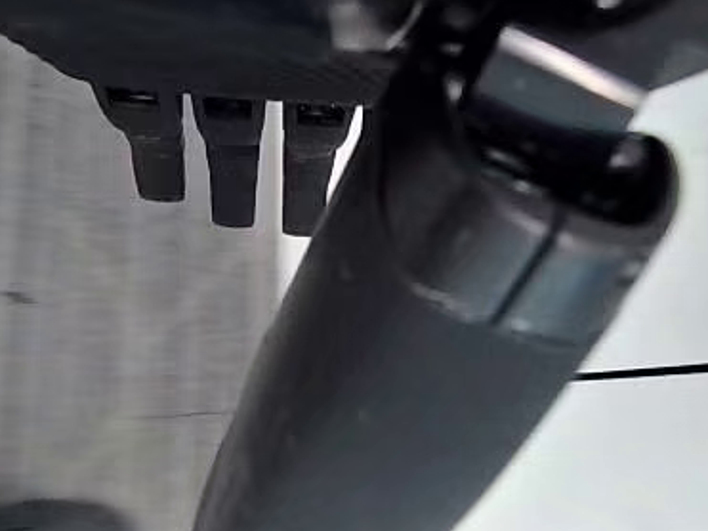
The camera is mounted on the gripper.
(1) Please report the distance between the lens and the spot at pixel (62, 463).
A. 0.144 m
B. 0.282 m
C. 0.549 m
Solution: C.
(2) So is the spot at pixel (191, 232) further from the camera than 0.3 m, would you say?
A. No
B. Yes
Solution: B.
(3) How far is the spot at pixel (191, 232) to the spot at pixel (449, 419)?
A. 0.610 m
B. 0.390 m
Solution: A.
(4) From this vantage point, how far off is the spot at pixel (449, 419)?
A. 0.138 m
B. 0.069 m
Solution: B.
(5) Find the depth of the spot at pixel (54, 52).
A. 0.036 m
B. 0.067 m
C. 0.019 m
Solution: B.
